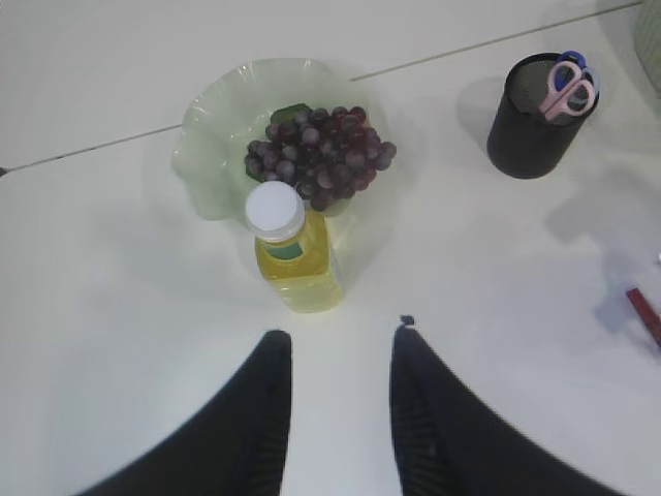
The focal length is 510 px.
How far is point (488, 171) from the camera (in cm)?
56.1
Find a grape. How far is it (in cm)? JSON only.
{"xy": [311, 138], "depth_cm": 51.3}
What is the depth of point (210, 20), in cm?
69.2
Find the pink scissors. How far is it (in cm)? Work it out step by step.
Location: (554, 105)
Endpoints: (549, 88), (593, 101)
Size in pixels = √((593 - 549)² + (101 - 88)²) = 46 px
True size ≈ 4.4 cm
Depth = focal length × true size / size in pixels = 510 × 4.4 / 46 = 48.8 cm
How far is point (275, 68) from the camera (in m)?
0.586
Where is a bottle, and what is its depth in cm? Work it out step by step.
Location: (294, 253)
Endpoints: (257, 256), (328, 237)
Size in pixels = √((328 - 257)² + (256 - 237)²) = 73 px
True size ≈ 6.0 cm
Depth = focal length × true size / size in pixels = 510 × 6.0 / 73 = 41.9 cm
